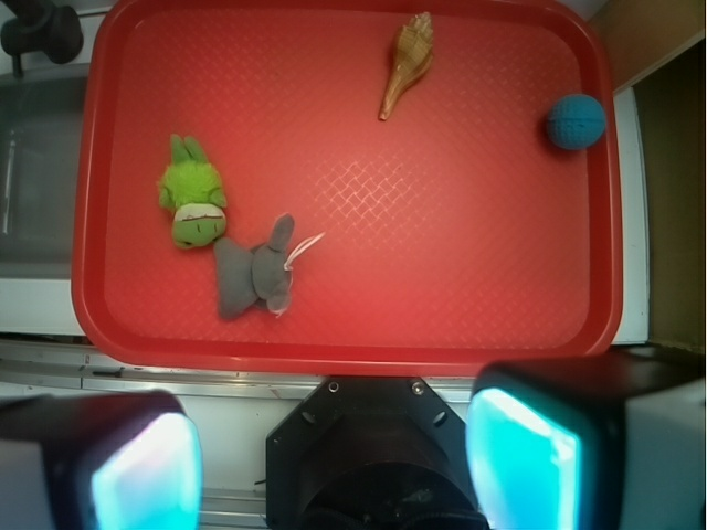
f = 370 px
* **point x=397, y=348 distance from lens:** 10.4 inches
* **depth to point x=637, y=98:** 10.9 inches
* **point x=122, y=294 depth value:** 10.4 inches
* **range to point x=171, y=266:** 10.5 inches
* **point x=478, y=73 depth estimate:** 10.8 inches
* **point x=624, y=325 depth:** 10.7 inches
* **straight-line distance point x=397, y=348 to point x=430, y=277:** 2.2 inches
